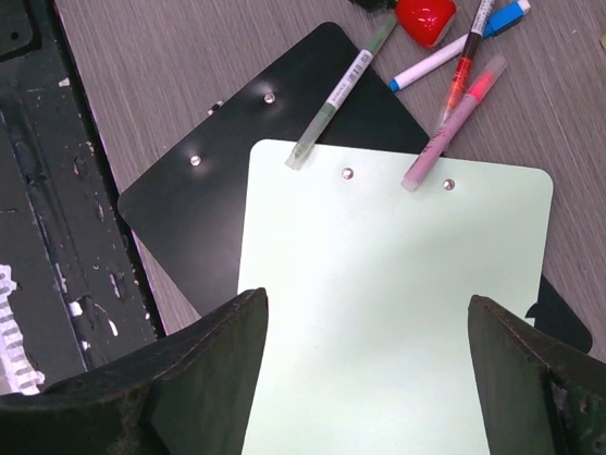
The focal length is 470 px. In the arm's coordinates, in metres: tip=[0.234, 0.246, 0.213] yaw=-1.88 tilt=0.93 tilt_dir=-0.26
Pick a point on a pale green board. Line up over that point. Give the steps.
Pale green board: at (372, 255)
Going straight down, the gripper lands at: (384, 285)
Gap right in the image ≈ -0.009 m
Gap up in the image ≈ 0.021 m
Image right, in the arm's axes = (cos(yaw), sin(yaw)) = (cos(-1.88), sin(-1.88)) = (-0.304, -0.953)
Image up, in the arm's axes = (-sin(yaw), cos(yaw)) = (0.953, -0.304)
Move = gap right * image right + gap up * image up = -0.009 * (-0.304, -0.953) + 0.021 * (0.953, -0.304) = (0.023, 0.002) m
Target = tip + move = (0.234, 0.246) + (0.023, 0.002) = (0.257, 0.248) m
Distance to move = sqrt(0.023^2 + 0.002^2) = 0.023 m
Lined up to begin with (within 0.02 m)? 0.023 >= 0.02, so no
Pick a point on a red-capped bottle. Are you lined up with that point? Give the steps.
Red-capped bottle: at (417, 12)
Going straight down, the gripper lands at: (384, 285)
Gap right in the image ≈ 0.022 m
Gap up in the image ≈ 0.189 m
Image right, in the arm's axes = (cos(yaw), sin(yaw)) = (cos(-1.88), sin(-1.88)) = (-0.304, -0.953)
Image up, in the arm's axes = (-sin(yaw), cos(yaw)) = (0.953, -0.304)
Move = gap right * image right + gap up * image up = 0.022 * (-0.304, -0.953) + 0.189 * (0.953, -0.304) = (0.173, -0.078) m
Target = tip + move = (0.234, 0.246) + (0.173, -0.078) = (0.407, 0.168) m
Distance to move = sqrt(0.173^2 + (-0.078)^2) = 0.190 m
Lined up (within 0.02 m)? 0.190 >= 0.02, so no
